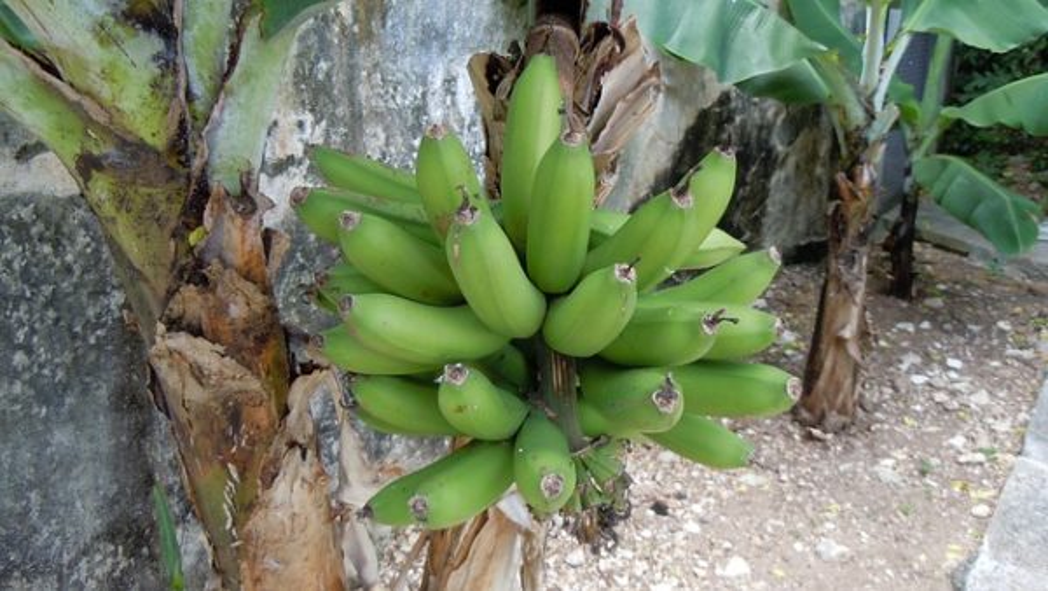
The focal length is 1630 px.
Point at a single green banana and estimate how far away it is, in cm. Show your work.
Pixel: (528, 140)
Endpoints: (514, 245), (542, 55)
Apparent size = √((542 − 514)² + (245 − 55)²) = 192 px
Real size ≈ 17.0 cm
Depth = focal length × real size / apparent size = 1630 × 17.0 / 192 = 144.3 cm
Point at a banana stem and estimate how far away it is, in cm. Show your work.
Pixel: (559, 392)
Endpoints: (540, 340), (577, 450)
Apparent size = √((577 − 540)² + (450 − 340)²) = 116 px
Real size ≈ 9.8 cm
Depth = focal length × real size / apparent size = 1630 × 9.8 / 116 = 137.7 cm
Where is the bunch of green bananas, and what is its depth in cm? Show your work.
Pixel: (526, 298)
Endpoints: (296, 210), (795, 382)
Apparent size = √((795 − 296)² + (382 − 210)²) = 528 px
Real size ≈ 43.9 cm
Depth = focal length × real size / apparent size = 1630 × 43.9 / 528 = 135.5 cm
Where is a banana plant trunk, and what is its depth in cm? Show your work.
Pixel: (842, 301)
Endpoints: (825, 431), (867, 147)
Apparent size = √((867 − 825)² + (431 − 147)²) = 287 px
Real size ≈ 60.9 cm
Depth = focal length × real size / apparent size = 1630 × 60.9 / 287 = 345.9 cm
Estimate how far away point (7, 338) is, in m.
1.91
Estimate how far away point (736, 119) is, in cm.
411.4
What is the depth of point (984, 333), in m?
4.14
